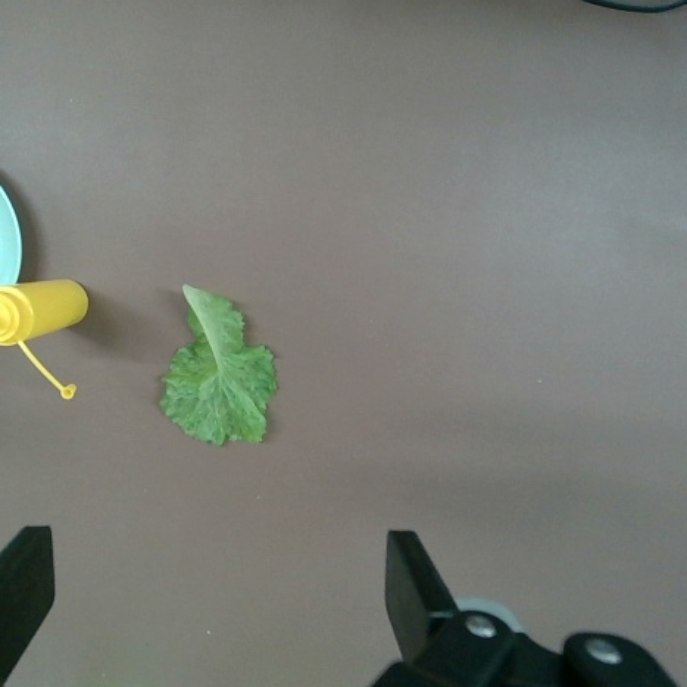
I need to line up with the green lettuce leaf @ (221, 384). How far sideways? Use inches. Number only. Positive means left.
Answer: 1.0
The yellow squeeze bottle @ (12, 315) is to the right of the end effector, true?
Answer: Nope
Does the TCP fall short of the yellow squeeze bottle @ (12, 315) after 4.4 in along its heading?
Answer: Yep
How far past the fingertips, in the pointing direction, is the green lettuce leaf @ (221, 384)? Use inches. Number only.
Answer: 15.9
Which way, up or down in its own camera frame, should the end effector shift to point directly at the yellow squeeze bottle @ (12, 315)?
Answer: up
